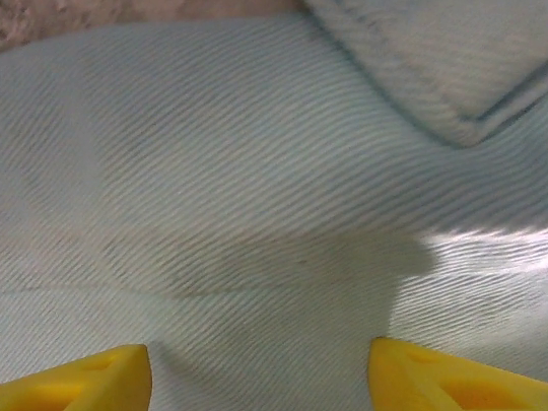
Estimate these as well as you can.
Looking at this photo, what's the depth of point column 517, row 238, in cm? The camera is 8.1 centimeters from point column 517, row 238.
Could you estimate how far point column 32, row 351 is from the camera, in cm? 11.6 centimeters.
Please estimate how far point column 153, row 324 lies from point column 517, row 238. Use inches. Approximately 3.4 inches.
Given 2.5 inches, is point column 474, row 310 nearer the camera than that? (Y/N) N
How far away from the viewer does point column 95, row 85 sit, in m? About 0.089 meters.
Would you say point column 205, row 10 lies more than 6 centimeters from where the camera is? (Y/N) Y
